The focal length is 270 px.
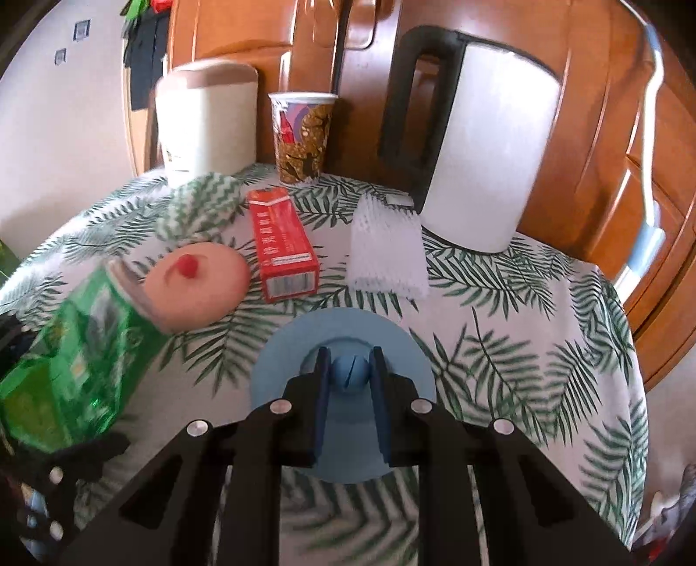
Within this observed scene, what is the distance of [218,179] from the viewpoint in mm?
271

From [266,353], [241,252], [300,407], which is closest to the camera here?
[300,407]

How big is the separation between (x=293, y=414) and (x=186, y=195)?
0.26 meters

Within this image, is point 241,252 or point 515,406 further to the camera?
point 241,252

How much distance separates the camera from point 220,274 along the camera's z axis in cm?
19.4

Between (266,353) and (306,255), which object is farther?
(306,255)

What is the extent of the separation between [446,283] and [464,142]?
142 millimetres

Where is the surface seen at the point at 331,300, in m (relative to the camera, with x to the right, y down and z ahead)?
(-0.013, 0.013, 0.206)

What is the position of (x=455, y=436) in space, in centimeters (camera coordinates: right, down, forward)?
(3.1, 4.3, 6.4)

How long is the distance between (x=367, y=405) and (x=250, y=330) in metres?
0.10

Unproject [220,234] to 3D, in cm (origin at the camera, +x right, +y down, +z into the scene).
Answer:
(-13.2, -5.1, 25.5)

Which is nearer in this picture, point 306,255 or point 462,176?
point 306,255

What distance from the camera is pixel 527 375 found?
166 millimetres

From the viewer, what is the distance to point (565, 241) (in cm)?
34.3

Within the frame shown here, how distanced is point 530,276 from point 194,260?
1.130ft

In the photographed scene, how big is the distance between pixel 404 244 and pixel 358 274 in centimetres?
6.3

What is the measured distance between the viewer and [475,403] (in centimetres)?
15.0

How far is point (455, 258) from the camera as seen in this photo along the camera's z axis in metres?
0.27

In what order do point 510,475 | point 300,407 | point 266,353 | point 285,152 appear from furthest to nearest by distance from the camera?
point 285,152, point 266,353, point 300,407, point 510,475

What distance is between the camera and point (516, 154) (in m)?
0.21

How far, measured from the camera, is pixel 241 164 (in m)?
0.39

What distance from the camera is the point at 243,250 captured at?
0.24 metres

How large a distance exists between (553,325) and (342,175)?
1.179ft
